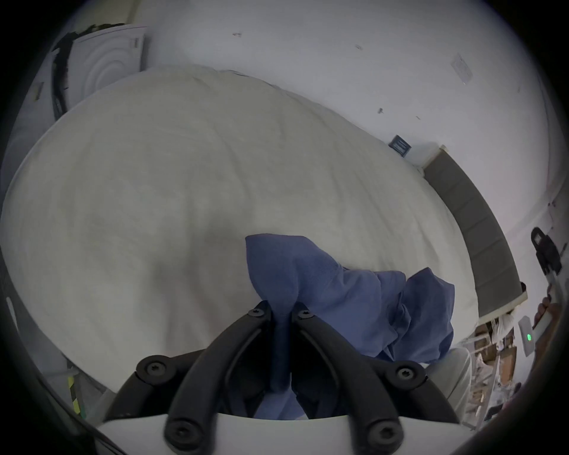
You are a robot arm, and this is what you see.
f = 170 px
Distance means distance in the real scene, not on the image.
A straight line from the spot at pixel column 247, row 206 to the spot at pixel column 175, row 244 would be 10.1 cm long.
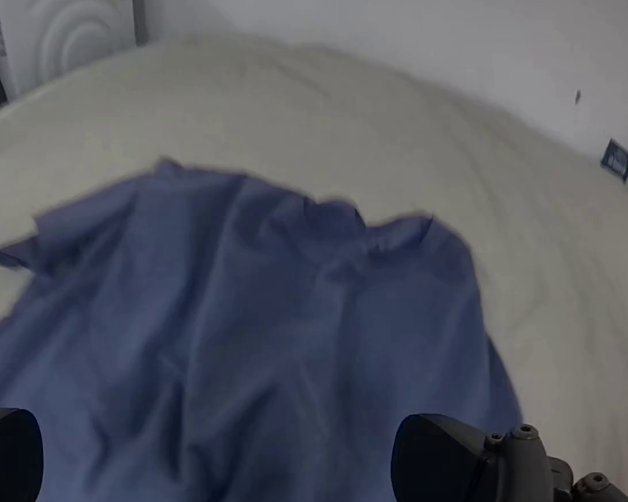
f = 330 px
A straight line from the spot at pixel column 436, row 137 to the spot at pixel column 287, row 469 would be 51.3 cm long.
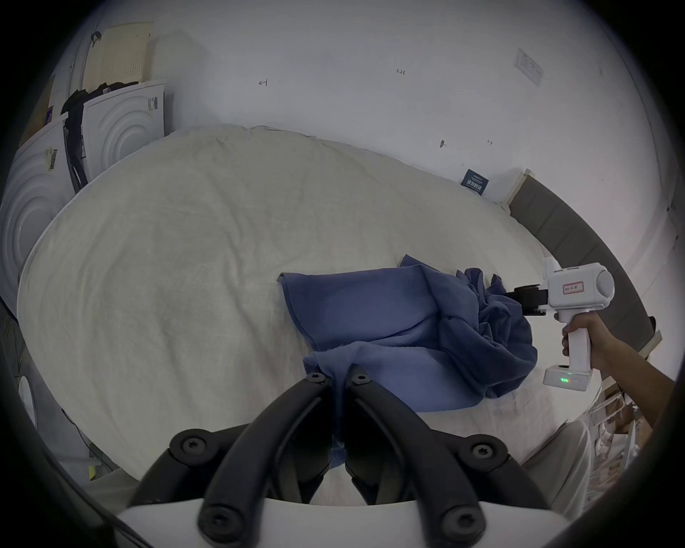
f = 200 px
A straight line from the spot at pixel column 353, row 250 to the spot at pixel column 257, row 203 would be 19.5 cm long.
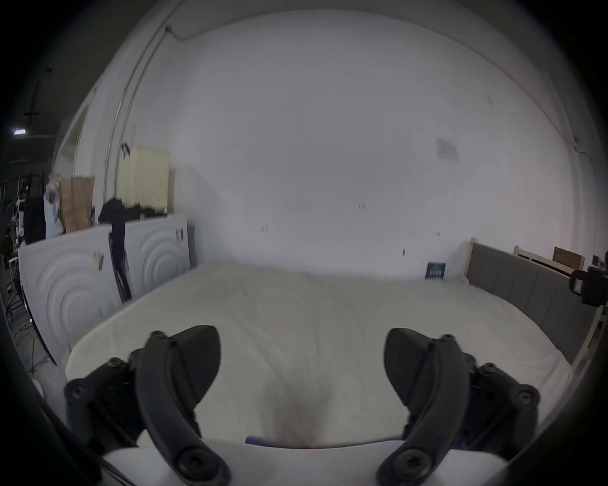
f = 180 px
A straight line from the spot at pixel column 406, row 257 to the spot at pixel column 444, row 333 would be 70.3 cm long.
